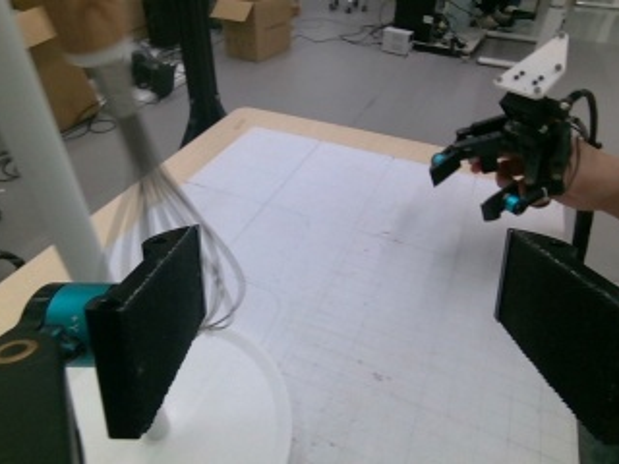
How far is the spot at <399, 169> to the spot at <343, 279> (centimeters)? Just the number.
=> 25.8
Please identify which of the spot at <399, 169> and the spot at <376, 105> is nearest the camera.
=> spot at <399, 169>
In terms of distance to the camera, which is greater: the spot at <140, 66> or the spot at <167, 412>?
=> spot at <140, 66>
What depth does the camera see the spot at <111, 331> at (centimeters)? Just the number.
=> 6.7
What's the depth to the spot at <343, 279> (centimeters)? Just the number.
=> 46.8
